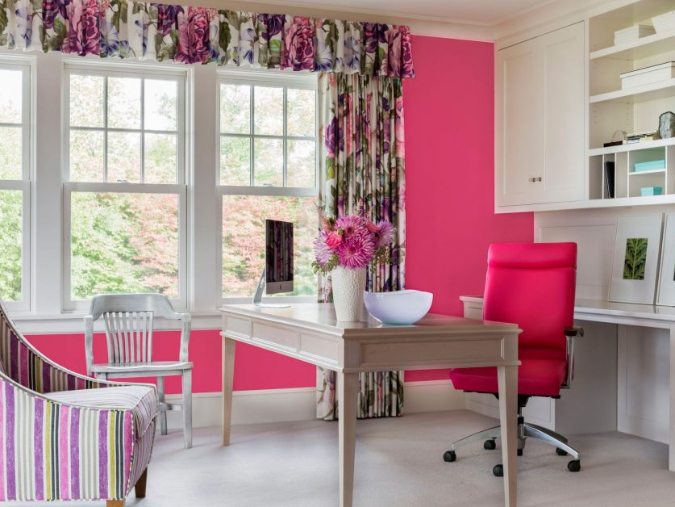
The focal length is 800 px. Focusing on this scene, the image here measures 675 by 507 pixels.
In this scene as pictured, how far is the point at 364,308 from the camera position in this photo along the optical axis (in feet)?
11.6

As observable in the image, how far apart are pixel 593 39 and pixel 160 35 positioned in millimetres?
2511

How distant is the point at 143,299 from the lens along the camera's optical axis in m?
4.45

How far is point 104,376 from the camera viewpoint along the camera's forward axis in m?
4.09

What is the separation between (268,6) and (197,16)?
47 centimetres

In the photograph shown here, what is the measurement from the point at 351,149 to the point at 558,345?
1.82 meters

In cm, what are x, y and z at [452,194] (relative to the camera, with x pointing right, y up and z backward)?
(77, 40, -533)

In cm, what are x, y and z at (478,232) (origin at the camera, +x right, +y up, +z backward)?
(96, 14, -540)

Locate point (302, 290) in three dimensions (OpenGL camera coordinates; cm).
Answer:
(-23, -24, -515)

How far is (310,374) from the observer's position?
16.5 feet

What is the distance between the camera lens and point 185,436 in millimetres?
4220

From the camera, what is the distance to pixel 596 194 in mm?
4647

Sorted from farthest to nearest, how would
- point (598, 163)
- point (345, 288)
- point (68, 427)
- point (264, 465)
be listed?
1. point (598, 163)
2. point (264, 465)
3. point (345, 288)
4. point (68, 427)

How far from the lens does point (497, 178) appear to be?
5402 mm

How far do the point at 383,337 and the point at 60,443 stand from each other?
3.76ft

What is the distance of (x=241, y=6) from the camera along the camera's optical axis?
4.87 meters

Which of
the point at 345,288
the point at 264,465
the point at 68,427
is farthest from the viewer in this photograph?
the point at 264,465

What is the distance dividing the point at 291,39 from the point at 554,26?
161cm

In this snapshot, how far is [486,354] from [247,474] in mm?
1369

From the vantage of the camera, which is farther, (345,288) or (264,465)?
(264,465)

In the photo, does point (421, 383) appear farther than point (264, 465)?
Yes

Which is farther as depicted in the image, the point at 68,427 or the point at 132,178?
the point at 132,178

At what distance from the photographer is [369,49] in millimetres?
5024
